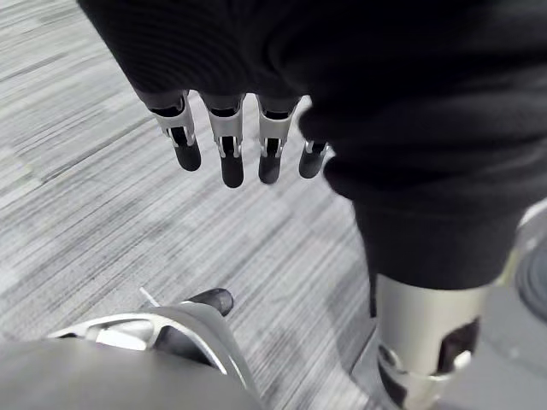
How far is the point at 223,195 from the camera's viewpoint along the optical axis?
0.642 m

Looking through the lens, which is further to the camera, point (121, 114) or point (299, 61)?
point (121, 114)

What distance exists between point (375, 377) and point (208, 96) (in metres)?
0.627

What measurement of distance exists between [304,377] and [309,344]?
0.062m

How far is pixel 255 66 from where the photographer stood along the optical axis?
0.063 m

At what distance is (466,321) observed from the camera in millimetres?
74

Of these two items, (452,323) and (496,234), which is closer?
(496,234)

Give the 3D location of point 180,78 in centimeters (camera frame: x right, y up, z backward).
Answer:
(-2.9, 3.9, -7.4)

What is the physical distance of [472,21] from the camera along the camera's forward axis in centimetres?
3.8

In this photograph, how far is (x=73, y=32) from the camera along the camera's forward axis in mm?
712

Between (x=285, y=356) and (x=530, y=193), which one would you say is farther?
(x=285, y=356)

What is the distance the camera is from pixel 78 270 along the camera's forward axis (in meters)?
0.502

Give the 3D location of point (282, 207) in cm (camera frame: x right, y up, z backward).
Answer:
(0.6, 1.5, -67.1)

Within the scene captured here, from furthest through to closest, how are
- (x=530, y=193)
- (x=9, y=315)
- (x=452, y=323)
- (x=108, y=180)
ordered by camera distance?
(x=108, y=180) → (x=9, y=315) → (x=452, y=323) → (x=530, y=193)

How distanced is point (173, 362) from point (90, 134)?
0.684 m

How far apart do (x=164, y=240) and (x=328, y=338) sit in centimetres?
42.6

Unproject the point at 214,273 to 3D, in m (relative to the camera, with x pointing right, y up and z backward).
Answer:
(-0.145, -0.133, -0.566)

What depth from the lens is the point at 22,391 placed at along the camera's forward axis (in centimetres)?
7.4

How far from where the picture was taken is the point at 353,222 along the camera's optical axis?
714mm

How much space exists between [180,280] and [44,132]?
46.0 cm

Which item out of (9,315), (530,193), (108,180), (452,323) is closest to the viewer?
(530,193)

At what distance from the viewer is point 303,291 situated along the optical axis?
604mm

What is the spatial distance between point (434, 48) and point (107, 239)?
0.631m
